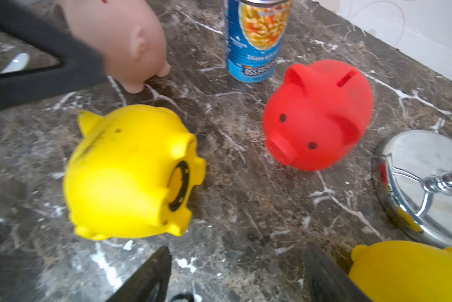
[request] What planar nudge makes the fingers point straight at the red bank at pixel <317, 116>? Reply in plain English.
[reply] In the wrist camera view, aligning the jaws with the red bank at pixel <317, 116> takes a move of 6.9 cm right and 4.8 cm up.
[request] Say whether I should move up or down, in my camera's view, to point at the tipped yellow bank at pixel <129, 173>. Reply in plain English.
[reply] In the gripper's camera frame, the direction toward the tipped yellow bank at pixel <129, 173> is up.
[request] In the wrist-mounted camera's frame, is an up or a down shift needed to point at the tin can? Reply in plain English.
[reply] Pointing the TCP at the tin can means moving it in the image up.
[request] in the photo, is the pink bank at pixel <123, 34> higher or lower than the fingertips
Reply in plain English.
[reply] The pink bank at pixel <123, 34> is higher in the photo.
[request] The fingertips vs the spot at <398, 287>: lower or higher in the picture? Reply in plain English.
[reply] The fingertips are higher in the picture.
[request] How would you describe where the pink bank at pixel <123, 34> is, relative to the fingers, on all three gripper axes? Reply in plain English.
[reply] The gripper-frame move from the fingertips to the pink bank at pixel <123, 34> is 12.8 cm left, 11.3 cm up and 16.4 cm forward.
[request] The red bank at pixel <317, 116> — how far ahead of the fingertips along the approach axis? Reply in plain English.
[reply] The fingertips would come level with the red bank at pixel <317, 116> after a forward move of 8.8 cm.
